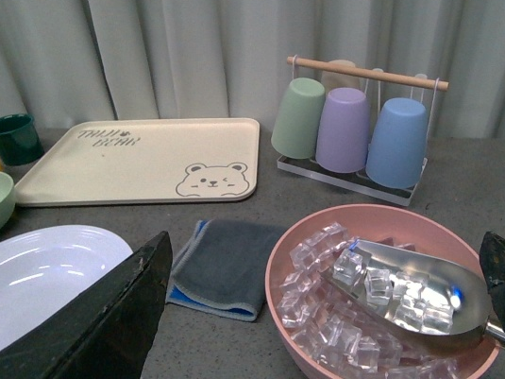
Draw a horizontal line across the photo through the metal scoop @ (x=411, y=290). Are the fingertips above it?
Yes
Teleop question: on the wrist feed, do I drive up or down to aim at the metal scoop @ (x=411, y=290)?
Down
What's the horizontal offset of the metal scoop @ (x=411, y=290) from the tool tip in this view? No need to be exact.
Right by 10 cm
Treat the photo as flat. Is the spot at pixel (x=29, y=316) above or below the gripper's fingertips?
Below
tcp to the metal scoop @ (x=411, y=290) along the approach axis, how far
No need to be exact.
15 cm
